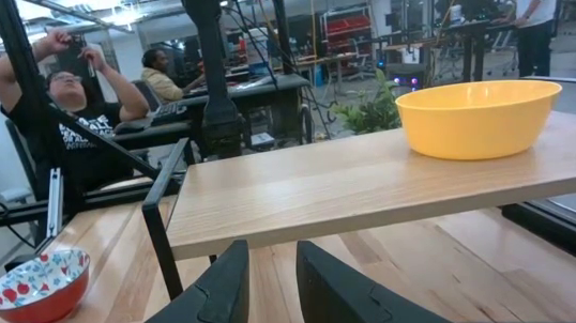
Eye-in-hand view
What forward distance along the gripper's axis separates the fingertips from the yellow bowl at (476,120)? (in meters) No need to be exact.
Something like 0.17 m.
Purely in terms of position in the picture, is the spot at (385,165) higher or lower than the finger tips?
The spot at (385,165) is higher in the picture.
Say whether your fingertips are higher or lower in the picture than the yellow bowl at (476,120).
The fingertips are lower in the picture.
